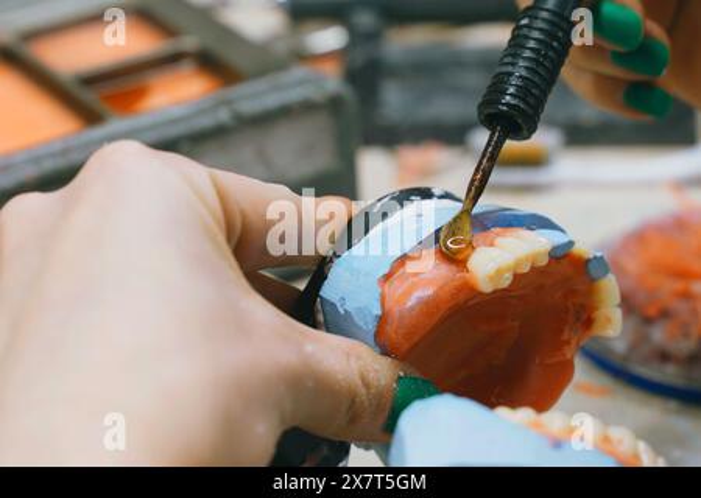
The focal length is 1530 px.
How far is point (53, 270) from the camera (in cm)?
28.8
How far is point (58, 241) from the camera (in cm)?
29.5
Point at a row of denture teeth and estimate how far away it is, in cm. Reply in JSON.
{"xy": [597, 430], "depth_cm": 31.4}
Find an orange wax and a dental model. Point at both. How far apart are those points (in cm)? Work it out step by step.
Orange wax: pixel (488, 329), depth ~ 33.7 cm
Dental model: pixel (469, 301), depth ~ 32.0 cm
Offset in the image plane ~ 0.9 cm
Depth offset = 33.7 - 32.0 = 1.7 cm
Straight-line distance = sqrt(offset in the image plane**2 + depth offset**2) = sqrt(0.9**2 + 1.7**2) = 1.9 cm
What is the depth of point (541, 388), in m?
0.34
